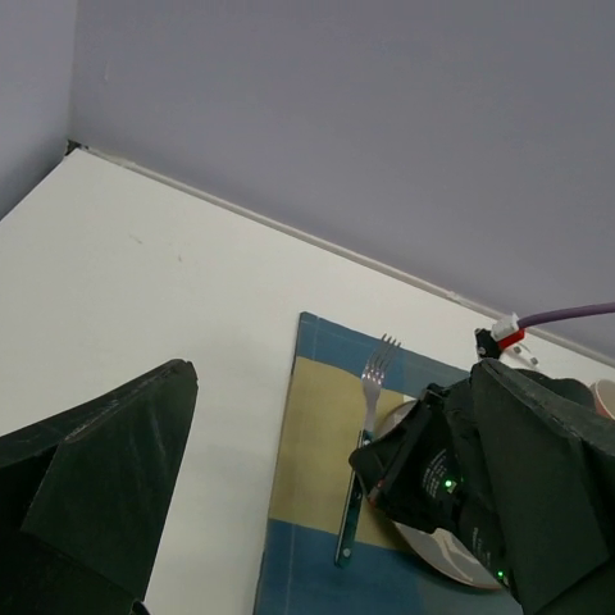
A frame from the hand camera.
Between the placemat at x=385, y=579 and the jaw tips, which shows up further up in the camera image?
the jaw tips

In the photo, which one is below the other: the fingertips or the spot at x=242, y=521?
the spot at x=242, y=521

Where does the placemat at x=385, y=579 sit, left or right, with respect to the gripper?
right

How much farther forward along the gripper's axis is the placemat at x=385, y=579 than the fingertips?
0.014 meters

